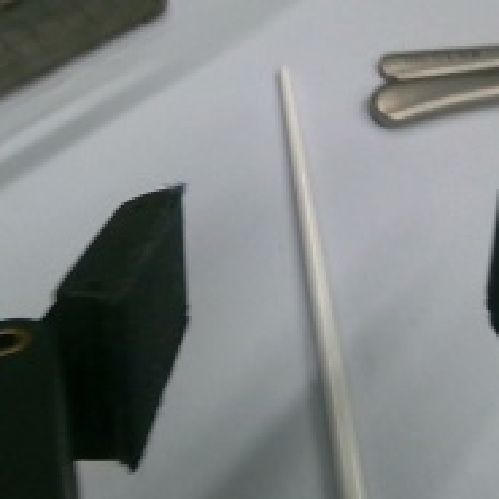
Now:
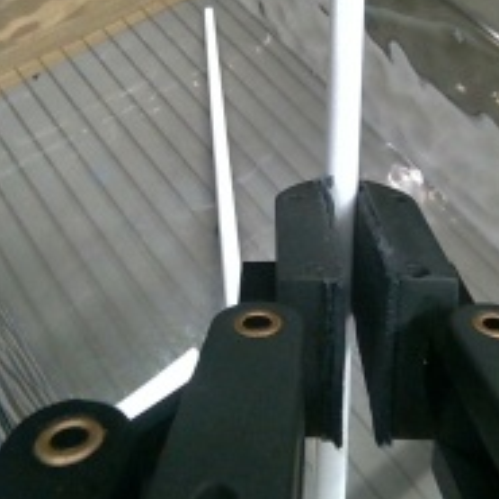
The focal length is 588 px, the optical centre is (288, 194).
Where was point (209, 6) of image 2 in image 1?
out of view
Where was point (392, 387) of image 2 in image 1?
on the gripper
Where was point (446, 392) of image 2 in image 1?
on the gripper
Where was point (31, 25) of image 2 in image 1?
out of view
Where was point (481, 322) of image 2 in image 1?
on the gripper
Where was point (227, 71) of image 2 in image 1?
out of view
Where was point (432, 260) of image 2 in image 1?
on the gripper
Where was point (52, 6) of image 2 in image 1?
out of view
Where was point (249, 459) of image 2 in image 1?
on the gripper
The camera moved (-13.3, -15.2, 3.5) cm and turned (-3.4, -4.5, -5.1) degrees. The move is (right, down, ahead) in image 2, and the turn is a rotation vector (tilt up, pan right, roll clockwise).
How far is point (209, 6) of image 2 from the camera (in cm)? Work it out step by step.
Match in image 1: out of view, so can't triangulate
Estimated depth ≈ 26.6 cm
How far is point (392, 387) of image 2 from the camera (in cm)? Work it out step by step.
Match in image 1: it moves with the camera, so can't triangulate
Estimated depth ≈ 8.1 cm
